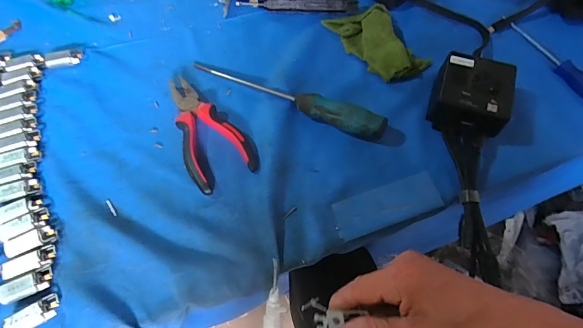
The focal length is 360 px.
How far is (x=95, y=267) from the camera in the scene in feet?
1.149

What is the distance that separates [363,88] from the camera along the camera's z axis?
44.2 cm

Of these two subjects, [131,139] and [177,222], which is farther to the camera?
[131,139]

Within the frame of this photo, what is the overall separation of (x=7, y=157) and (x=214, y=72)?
25.2 centimetres

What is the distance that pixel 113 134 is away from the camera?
42.2cm

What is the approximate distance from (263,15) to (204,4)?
0.089 m

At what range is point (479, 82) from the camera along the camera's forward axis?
1.281 feet

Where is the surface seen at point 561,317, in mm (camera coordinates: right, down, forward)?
(180, 103, 242)

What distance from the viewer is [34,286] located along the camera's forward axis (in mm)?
333

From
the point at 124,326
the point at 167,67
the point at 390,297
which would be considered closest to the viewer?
the point at 390,297

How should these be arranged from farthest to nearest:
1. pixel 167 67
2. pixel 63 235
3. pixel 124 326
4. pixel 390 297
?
pixel 167 67 → pixel 63 235 → pixel 124 326 → pixel 390 297

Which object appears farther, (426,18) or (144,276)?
(426,18)

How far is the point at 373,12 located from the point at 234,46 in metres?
0.191

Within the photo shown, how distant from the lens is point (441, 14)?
0.502 metres

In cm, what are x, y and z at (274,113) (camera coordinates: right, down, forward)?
(-2.0, -6.0, 42.4)

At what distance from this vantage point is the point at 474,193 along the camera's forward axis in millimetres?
367

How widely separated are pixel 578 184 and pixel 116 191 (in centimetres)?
89.2

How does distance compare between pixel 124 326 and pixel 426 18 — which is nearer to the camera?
pixel 124 326

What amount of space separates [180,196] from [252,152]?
90mm

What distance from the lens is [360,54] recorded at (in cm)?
45.7

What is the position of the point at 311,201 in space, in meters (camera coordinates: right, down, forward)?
(0.020, 0.039, 0.378)

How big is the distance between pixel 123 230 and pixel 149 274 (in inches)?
2.13

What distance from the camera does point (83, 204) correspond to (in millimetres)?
375
